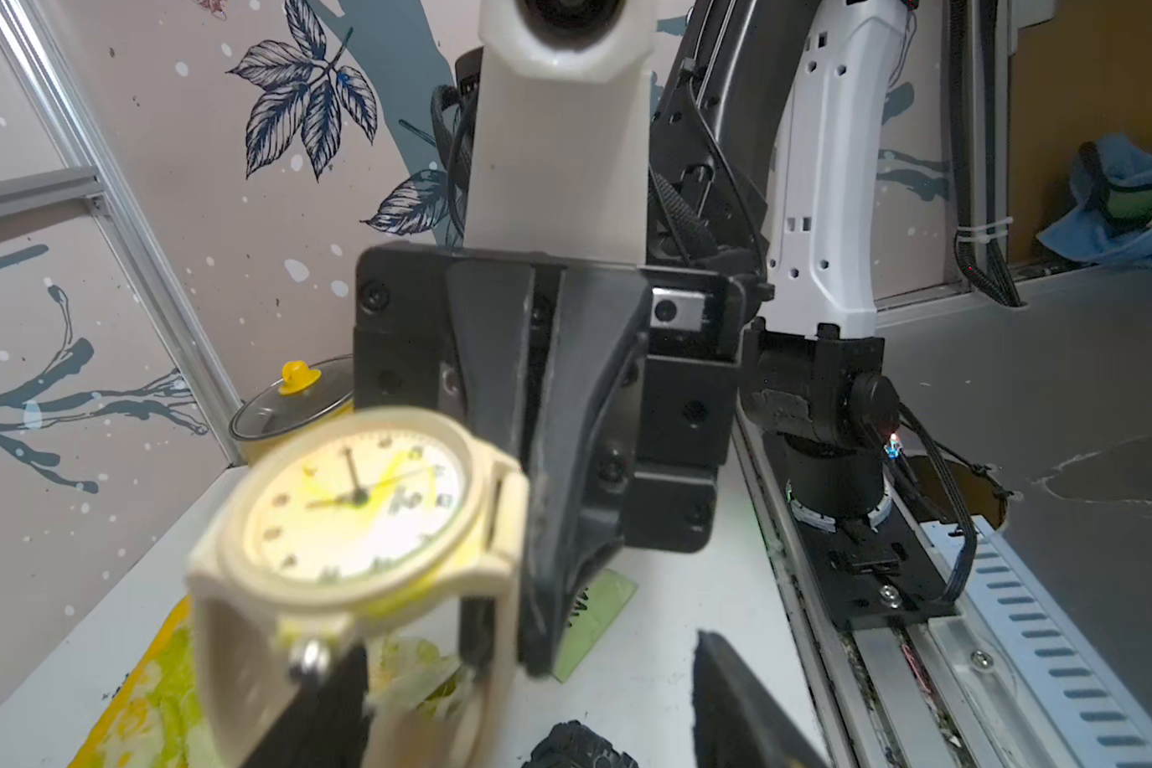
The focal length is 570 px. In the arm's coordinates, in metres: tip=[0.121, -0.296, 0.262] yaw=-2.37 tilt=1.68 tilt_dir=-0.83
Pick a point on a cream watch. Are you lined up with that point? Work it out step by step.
Cream watch: pixel (370, 523)
Where the gripper would land if lowered vertically: (526, 654)
Error right in the picture ≈ -0.003 m
Error up in the picture ≈ -0.019 m, ignoring height (the point only appears above the landing spot because of the viewpoint)
Picture right, in the arm's axes = (cos(yaw), sin(yaw)) = (cos(-2.37), sin(-2.37)) = (-0.717, -0.697)
Picture up, in the arm's axes = (-sin(yaw), cos(yaw)) = (0.697, -0.717)
Move = error right · picture right + error up · picture up = -0.003 · (-0.717, -0.697) + (-0.019) · (0.697, -0.717) = (-0.011, 0.016) m
Goal = tip + move = (0.121, -0.296) + (-0.011, 0.016) = (0.110, -0.280) m
Distance to move = √((-0.011)² + 0.016²) = 0.019 m
Lined up (within 0.02 m)? 0.019 < 0.02, so yes
